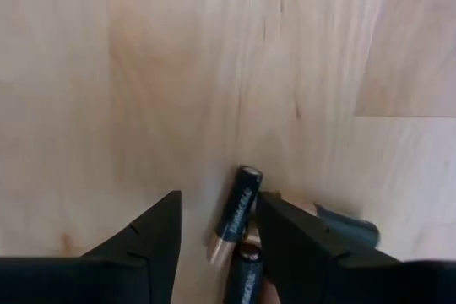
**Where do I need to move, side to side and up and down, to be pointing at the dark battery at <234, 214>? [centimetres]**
Right: 0.4 cm, down: 0.5 cm

